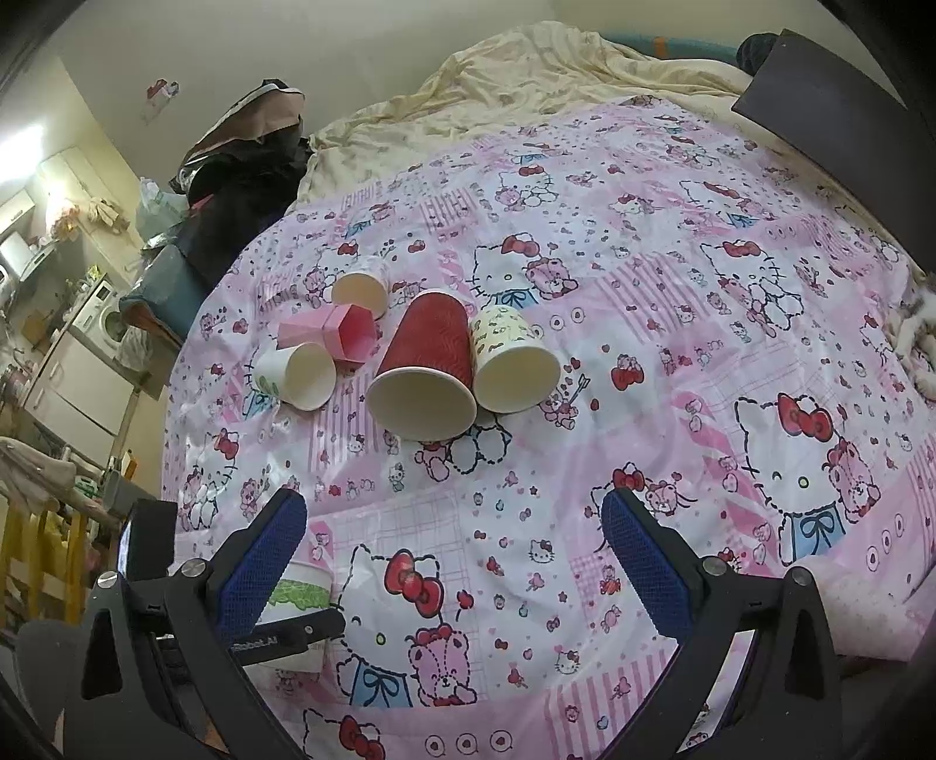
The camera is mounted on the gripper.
| the yellow-patterned cup near (x=518, y=373) width estimate | 6 cm |
| camera-to-pink Hello Kitty sheet near (x=709, y=296) distance | 26 cm |
| the yellow-patterned cup near (x=518, y=373) to the pink Hello Kitty sheet near (x=709, y=296) dist | 20 cm |
